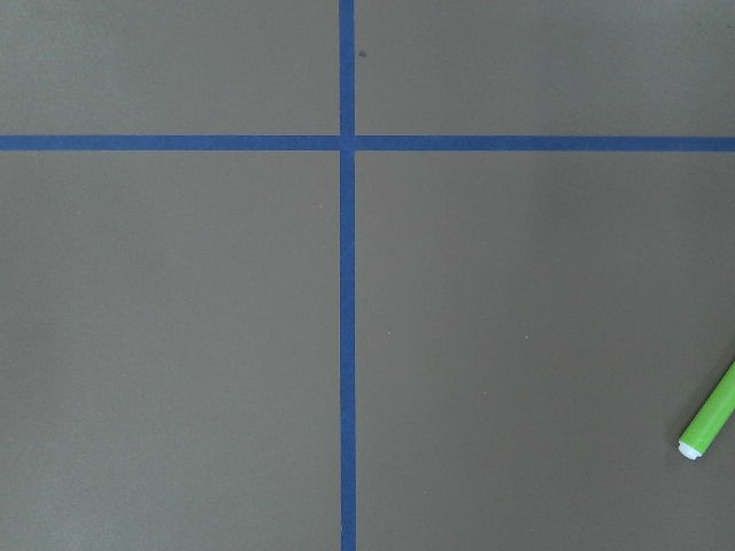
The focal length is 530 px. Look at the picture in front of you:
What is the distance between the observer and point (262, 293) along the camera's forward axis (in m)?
0.356

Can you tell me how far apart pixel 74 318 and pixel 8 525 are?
146mm

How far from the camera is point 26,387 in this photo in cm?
35.5

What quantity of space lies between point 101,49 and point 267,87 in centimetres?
11.3

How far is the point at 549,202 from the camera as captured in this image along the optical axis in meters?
0.358

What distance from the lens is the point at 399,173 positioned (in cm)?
35.7

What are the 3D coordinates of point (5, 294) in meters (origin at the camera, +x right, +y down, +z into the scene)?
(-0.242, 0.011, 0.354)

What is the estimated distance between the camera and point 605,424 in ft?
1.179

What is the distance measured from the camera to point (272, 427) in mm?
357

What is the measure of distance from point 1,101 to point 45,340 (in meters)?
0.162

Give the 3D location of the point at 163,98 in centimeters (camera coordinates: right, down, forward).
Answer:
(-13.6, -12.0, 35.5)

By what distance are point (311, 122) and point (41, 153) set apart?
0.181 metres

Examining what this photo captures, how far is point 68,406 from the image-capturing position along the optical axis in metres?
0.355

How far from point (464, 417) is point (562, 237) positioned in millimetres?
138

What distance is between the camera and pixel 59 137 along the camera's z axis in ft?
1.162

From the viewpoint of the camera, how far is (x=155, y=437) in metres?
0.356

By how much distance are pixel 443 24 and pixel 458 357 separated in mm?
224

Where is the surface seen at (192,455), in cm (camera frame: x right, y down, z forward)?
(-11.7, 11.9, 35.6)
